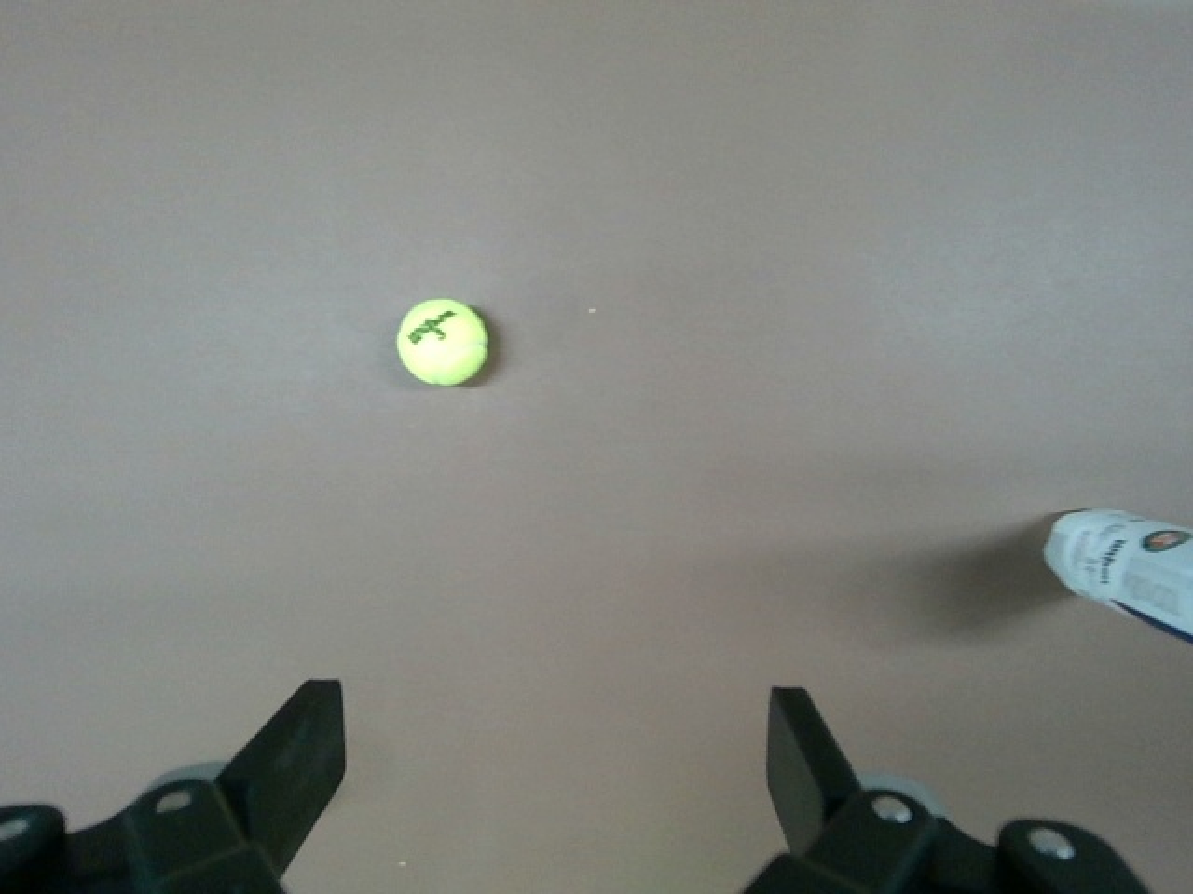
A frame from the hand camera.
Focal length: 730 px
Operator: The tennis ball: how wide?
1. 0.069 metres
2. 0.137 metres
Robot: 1
